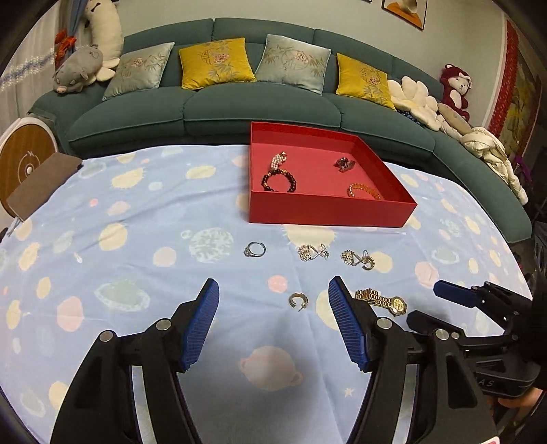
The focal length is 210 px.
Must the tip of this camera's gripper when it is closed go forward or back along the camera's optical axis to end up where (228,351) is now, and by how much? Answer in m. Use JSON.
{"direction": "forward", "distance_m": 0.024}

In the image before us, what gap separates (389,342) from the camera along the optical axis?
63 millimetres

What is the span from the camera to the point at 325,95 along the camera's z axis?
102.1 cm

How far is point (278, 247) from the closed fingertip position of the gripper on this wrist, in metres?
0.110

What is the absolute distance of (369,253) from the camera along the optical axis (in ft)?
0.816

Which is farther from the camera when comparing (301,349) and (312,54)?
(312,54)

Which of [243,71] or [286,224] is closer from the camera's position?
[286,224]

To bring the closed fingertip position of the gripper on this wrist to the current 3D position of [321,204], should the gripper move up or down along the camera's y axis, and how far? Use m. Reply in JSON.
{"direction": "up", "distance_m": 0.064}

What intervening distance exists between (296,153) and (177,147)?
0.244m

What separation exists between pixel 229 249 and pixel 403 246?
23.7 cm

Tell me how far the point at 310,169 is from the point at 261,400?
350mm

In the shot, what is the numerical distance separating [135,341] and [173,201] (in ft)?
0.774

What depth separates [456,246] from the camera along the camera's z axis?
283 millimetres

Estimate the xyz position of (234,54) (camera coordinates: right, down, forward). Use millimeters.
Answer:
(-236, -1018, 901)

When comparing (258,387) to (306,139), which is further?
(306,139)

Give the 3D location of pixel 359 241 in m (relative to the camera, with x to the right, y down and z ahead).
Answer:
(0.111, 0.015, 0.261)

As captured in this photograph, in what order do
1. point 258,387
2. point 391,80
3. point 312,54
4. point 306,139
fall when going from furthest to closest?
point 391,80 > point 312,54 > point 306,139 > point 258,387

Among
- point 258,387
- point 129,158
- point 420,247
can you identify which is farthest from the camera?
point 129,158

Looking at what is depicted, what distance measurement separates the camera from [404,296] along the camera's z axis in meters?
0.207

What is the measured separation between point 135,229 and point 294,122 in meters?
0.794

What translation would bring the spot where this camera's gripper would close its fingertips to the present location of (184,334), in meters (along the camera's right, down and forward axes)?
(-0.035, 0.007, -0.059)

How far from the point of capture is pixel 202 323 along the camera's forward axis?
0.291 feet

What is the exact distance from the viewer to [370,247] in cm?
25.6

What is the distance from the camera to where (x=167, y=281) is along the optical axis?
0.190m

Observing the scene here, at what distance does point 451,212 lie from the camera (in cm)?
36.0

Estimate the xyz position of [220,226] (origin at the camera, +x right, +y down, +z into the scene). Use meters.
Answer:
(-0.065, -0.004, 0.249)

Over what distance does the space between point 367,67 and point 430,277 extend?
1481 mm
